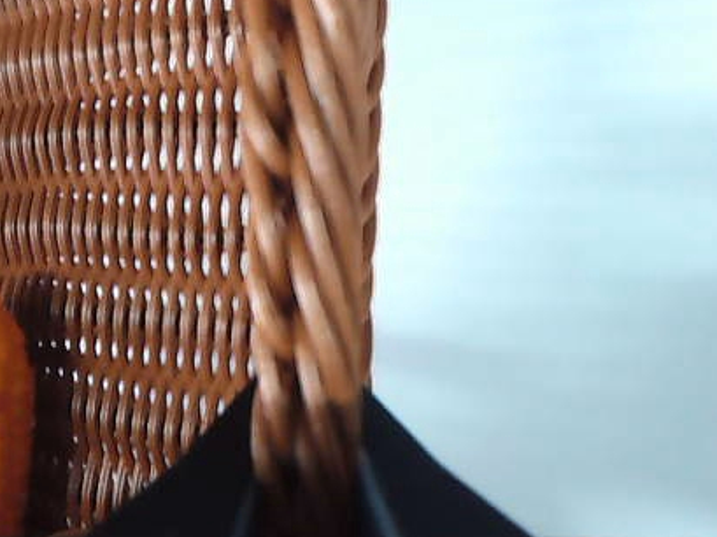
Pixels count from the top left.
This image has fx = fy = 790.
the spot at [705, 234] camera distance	25.0 cm
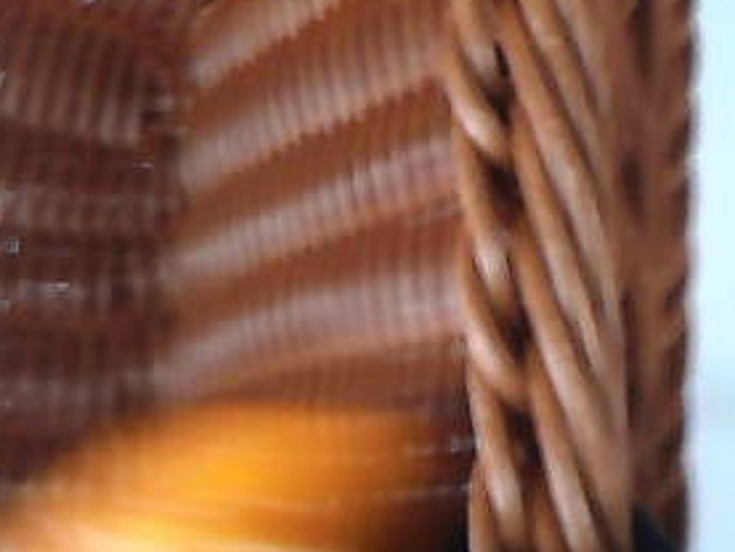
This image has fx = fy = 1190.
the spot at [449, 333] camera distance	20.5 cm
